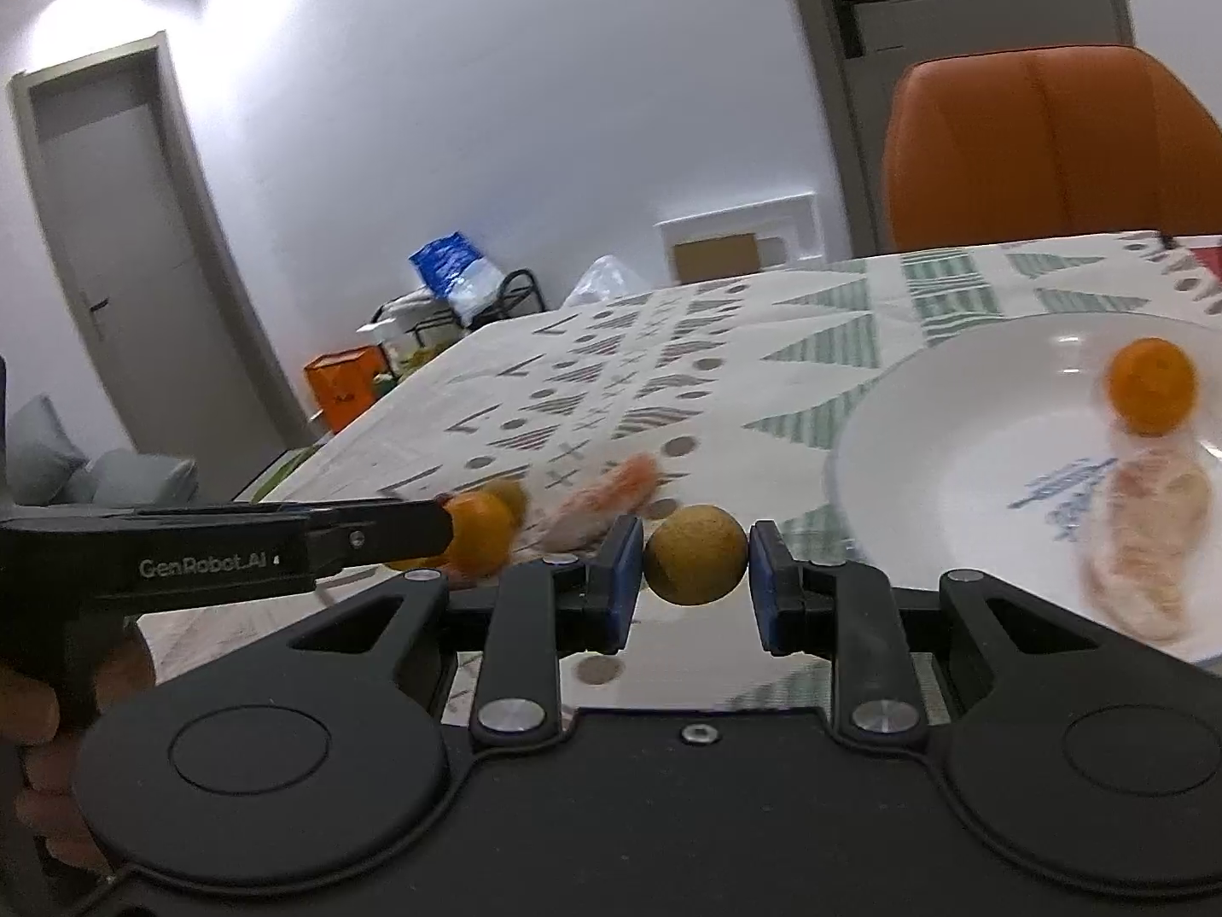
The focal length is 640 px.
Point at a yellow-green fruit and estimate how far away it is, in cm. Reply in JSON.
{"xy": [698, 549], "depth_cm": 12.2}
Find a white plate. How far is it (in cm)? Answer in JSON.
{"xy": [945, 461], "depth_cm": 25.3}
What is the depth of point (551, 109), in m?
1.728
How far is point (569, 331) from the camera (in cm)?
55.4
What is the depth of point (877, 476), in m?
0.231
